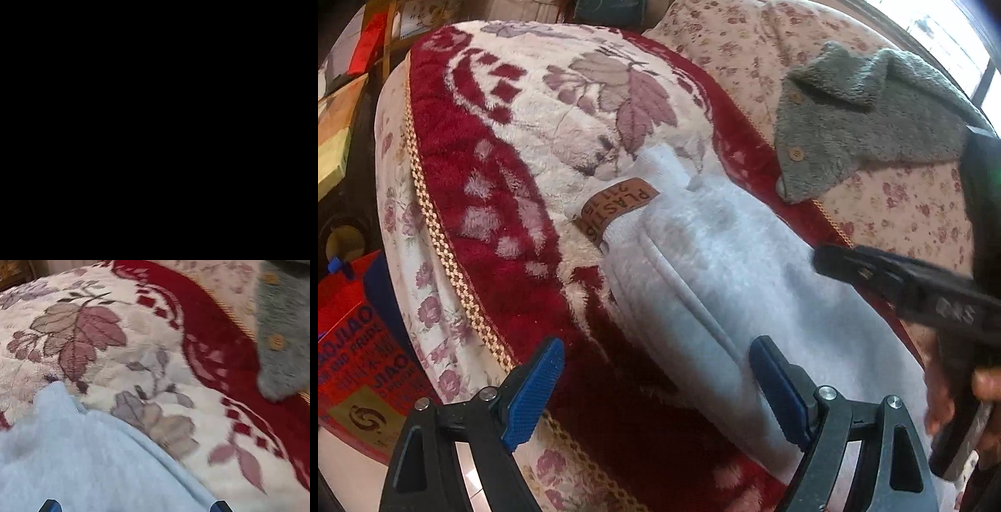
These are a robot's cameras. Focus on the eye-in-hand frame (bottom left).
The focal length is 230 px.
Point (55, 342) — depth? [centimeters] 30.3cm
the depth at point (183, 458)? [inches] 9.3in
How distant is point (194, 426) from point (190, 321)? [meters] 0.202m
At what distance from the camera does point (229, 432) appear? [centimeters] 27.7cm
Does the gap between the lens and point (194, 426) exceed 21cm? Yes
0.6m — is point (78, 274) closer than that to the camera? Yes
